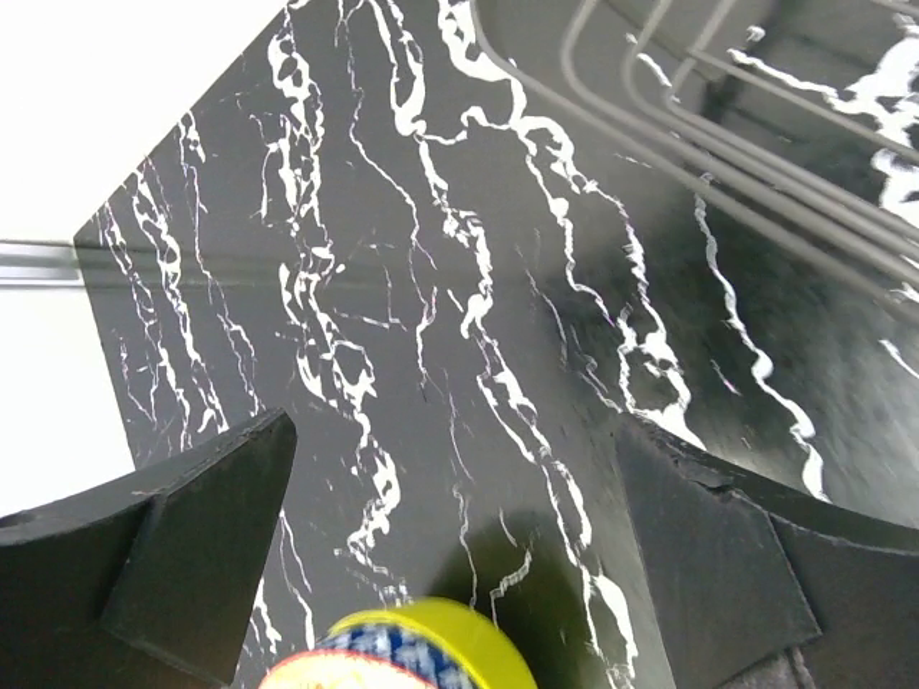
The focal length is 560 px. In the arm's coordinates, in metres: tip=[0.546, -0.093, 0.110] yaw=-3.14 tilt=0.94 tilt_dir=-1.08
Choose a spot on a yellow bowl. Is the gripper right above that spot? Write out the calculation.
Yellow bowl: pixel (454, 627)
Going straight down, the gripper lands at: (581, 384)
Offset right in the picture ≈ -0.039 m
Offset up in the picture ≈ -0.101 m
Picture right, in the arm's axes = (cos(yaw), sin(yaw)) = (cos(-3.14), sin(-3.14)) = (-1.000, -0.002)
Picture up, in the arm's axes = (-sin(yaw), cos(yaw)) = (0.002, -1.000)
Move = offset right · picture right + offset up · picture up = -0.039 · (-1.000, -0.002) + (-0.101) · (0.002, -1.000) = (0.039, 0.101) m
New position = tip + move = (0.546, -0.093) + (0.039, 0.101) = (0.585, 0.008) m
Length of the move = √(0.039² + 0.101²) = 0.108 m
Lined up (within 0.02 m)? 0.108 ≥ 0.02, so no
